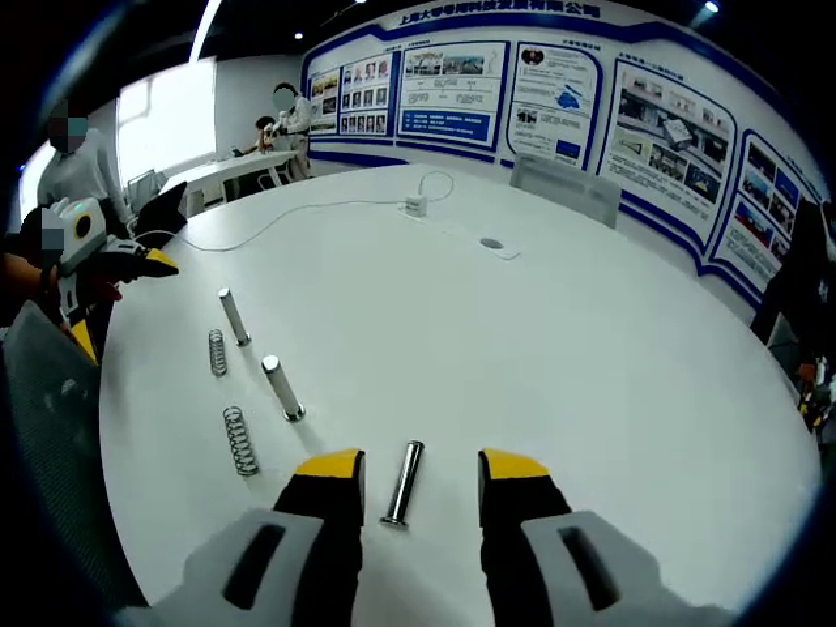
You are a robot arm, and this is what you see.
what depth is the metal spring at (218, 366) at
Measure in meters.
That's 0.196 metres.
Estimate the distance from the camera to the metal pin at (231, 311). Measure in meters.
Around 0.199 metres.
